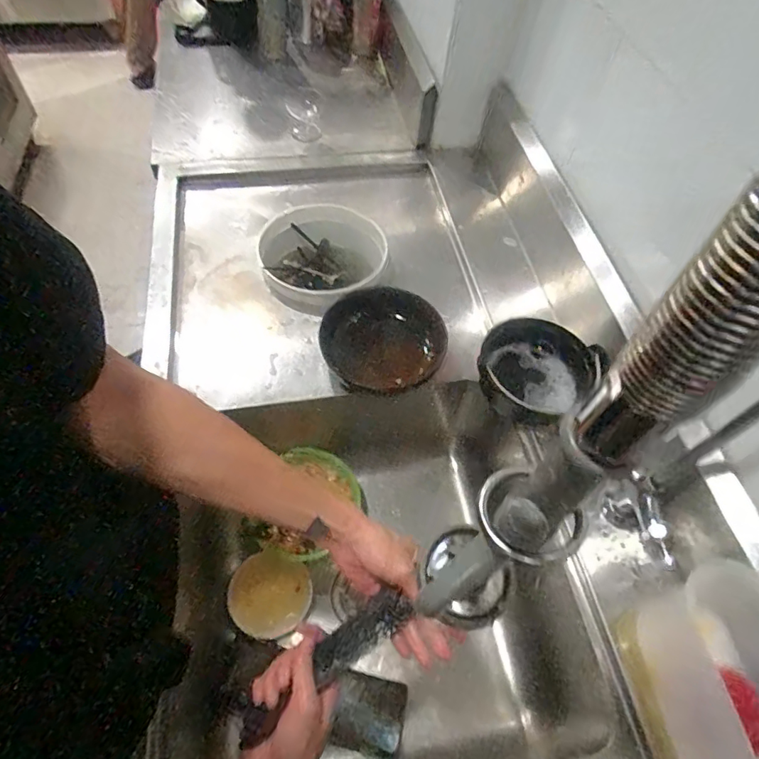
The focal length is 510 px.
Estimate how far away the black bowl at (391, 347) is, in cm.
83.8
